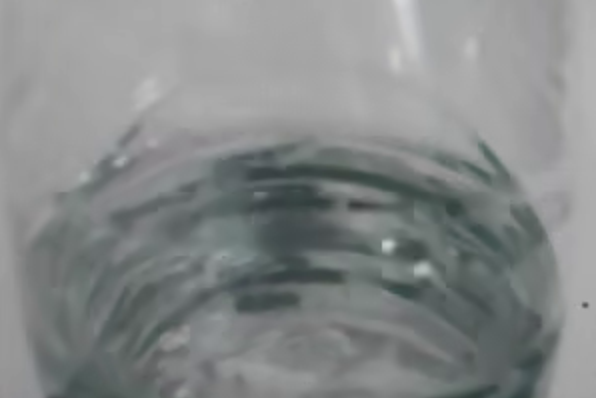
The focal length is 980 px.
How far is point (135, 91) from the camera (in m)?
0.32
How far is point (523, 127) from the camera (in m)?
0.31
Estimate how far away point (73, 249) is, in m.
0.26
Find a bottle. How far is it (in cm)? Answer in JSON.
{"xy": [281, 113], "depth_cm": 30.9}
